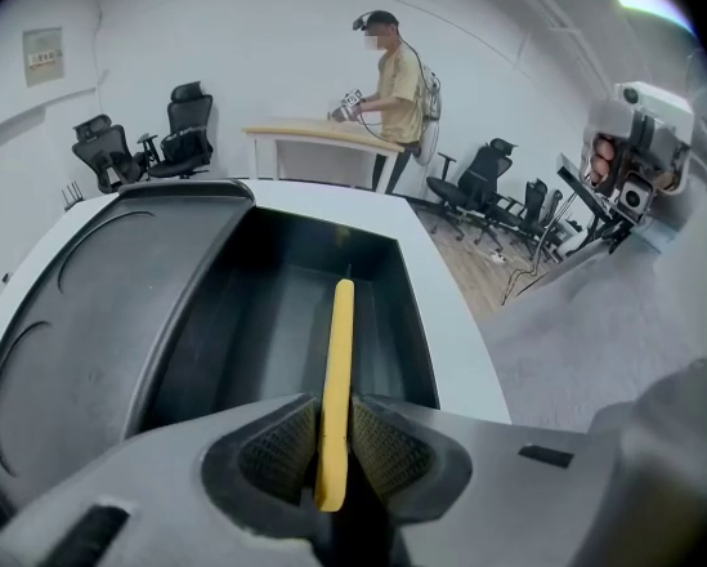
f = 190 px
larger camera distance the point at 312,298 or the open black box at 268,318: the point at 312,298
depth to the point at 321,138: 1.022 m
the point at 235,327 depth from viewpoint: 0.121 m
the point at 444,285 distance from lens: 0.244 m
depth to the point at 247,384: 0.103 m
